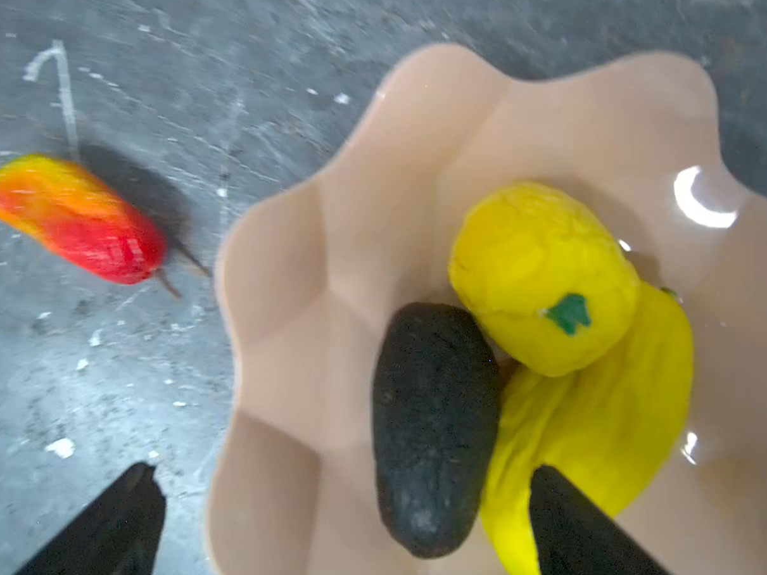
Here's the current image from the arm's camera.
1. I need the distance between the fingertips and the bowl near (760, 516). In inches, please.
about 7.0 in
